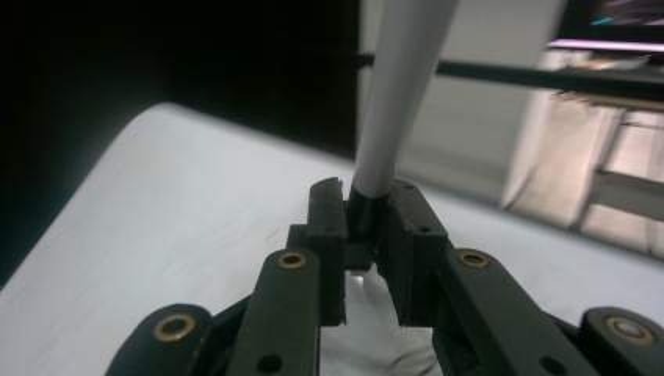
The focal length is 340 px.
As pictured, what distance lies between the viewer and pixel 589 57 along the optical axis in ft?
4.025

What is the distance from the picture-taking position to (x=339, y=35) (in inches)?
55.88

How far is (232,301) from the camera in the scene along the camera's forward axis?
135 mm

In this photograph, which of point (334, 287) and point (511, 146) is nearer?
point (334, 287)

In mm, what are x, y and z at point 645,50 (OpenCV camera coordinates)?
(1047, -455, 1129)

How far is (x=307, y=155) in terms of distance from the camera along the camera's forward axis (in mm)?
152

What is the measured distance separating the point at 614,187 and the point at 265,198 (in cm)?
155.0

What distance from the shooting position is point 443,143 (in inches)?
62.63

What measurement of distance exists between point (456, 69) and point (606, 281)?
35.66 inches

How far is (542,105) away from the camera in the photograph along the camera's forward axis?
155.9 cm

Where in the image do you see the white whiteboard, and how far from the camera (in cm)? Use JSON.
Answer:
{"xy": [155, 227], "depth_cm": 17.3}

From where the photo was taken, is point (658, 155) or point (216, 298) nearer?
point (216, 298)

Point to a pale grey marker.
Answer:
(395, 101)

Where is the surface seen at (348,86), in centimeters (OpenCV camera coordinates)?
(8.1, -47.6, 161.0)

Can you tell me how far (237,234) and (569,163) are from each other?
274.4cm

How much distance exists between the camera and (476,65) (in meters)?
0.860

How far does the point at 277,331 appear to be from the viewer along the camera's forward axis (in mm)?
53

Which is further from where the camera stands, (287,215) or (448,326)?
(287,215)

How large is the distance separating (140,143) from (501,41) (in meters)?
1.523
